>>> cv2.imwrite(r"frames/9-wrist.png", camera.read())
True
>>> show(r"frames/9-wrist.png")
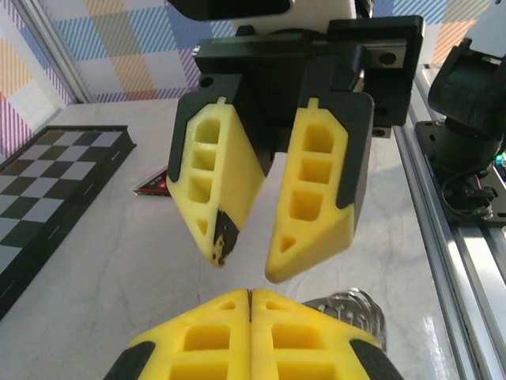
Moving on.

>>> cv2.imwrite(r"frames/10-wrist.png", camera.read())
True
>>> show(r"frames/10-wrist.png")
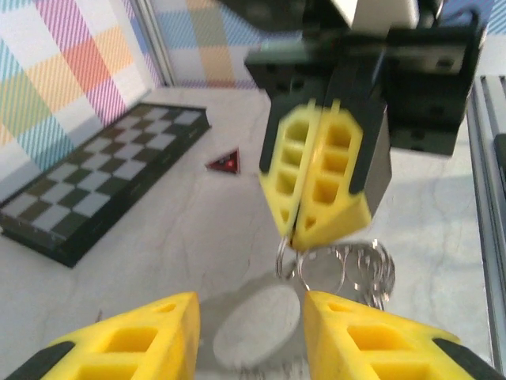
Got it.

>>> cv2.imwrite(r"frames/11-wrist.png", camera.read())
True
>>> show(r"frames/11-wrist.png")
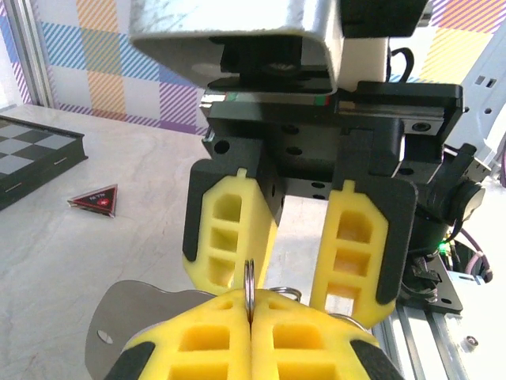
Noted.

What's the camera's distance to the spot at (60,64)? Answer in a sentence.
From where the picture was taken, the spot at (60,64) is about 27.9 inches away.
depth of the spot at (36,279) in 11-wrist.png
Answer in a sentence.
From the lens, the spot at (36,279) in 11-wrist.png is about 12.0 inches away.
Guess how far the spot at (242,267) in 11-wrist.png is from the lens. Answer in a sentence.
The spot at (242,267) in 11-wrist.png is at a depth of 4.3 inches.
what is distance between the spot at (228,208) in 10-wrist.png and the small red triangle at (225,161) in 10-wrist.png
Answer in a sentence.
The small red triangle at (225,161) in 10-wrist.png lies at a distance from the spot at (228,208) in 10-wrist.png of about 4.0 inches.
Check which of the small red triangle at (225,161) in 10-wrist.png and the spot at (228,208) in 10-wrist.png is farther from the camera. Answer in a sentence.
Of the small red triangle at (225,161) in 10-wrist.png and the spot at (228,208) in 10-wrist.png, the more distant from the viewpoint is the small red triangle at (225,161) in 10-wrist.png.
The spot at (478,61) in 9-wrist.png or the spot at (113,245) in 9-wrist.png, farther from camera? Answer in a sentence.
Comparing the spot at (113,245) in 9-wrist.png and the spot at (478,61) in 9-wrist.png, the more distant object is the spot at (113,245) in 9-wrist.png.
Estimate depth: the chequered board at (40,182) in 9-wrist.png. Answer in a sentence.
Relative to the camera, the chequered board at (40,182) in 9-wrist.png sits at a depth of 18.0 inches.
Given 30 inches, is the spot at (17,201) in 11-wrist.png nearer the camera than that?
Yep.
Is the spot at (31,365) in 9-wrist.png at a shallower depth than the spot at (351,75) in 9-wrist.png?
Nope.
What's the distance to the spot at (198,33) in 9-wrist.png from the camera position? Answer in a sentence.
The estimated depth of the spot at (198,33) in 9-wrist.png from the camera is 25.7 inches.
